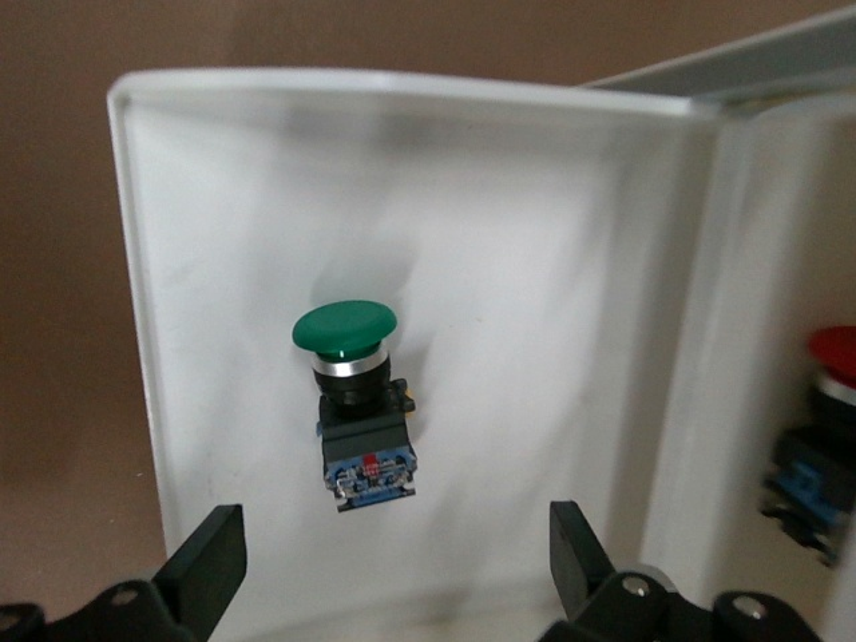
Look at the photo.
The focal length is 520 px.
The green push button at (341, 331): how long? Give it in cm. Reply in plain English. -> The length of the green push button at (341, 331) is about 3.8 cm.
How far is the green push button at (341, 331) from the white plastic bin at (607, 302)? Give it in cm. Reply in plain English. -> The straight-line distance between the green push button at (341, 331) and the white plastic bin at (607, 302) is 13.6 cm.
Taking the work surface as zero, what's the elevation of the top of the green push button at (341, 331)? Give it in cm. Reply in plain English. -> Measured up from the work surface, the highest point of the green push button at (341, 331) is at 11.1 cm.
